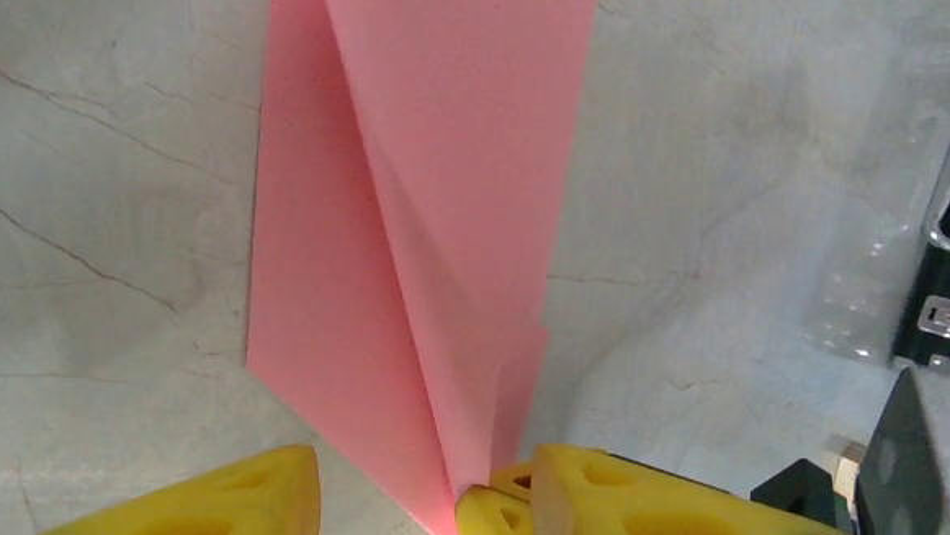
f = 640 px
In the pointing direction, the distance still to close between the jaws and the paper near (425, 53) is 3 inches.
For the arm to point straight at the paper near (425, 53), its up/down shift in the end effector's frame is 2 inches up.
